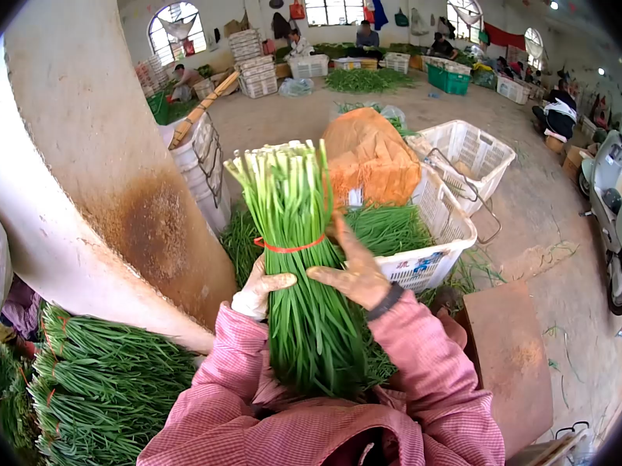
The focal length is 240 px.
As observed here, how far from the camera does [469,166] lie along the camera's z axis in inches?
55.35

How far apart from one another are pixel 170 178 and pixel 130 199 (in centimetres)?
20.1

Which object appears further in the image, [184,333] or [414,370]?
[184,333]

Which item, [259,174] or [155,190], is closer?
[259,174]

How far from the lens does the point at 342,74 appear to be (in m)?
2.704

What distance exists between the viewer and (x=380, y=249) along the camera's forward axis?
0.892 m

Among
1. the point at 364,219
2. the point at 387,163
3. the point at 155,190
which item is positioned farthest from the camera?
the point at 364,219

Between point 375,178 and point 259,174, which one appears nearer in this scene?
point 259,174

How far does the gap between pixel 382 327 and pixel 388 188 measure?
2.673ft

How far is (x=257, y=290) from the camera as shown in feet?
1.039

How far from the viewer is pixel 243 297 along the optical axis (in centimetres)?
32.9

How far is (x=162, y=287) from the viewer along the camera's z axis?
17.15 inches

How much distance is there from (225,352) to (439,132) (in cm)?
149.2

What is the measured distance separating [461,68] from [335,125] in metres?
2.782

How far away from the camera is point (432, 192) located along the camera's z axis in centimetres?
91.1

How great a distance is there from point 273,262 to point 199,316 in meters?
0.398

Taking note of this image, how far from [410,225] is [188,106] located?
4.059m

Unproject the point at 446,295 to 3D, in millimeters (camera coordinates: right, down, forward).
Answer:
(587, 267, 888)

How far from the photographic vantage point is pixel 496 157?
1.138 meters

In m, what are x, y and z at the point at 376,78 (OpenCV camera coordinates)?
(0.868, -2.035, 2.586)

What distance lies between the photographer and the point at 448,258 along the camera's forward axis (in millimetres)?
697

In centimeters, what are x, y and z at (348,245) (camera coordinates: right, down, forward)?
(4.9, 1.6, 31.5)

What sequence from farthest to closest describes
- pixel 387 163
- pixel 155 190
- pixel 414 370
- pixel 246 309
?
pixel 387 163 > pixel 155 190 > pixel 246 309 > pixel 414 370
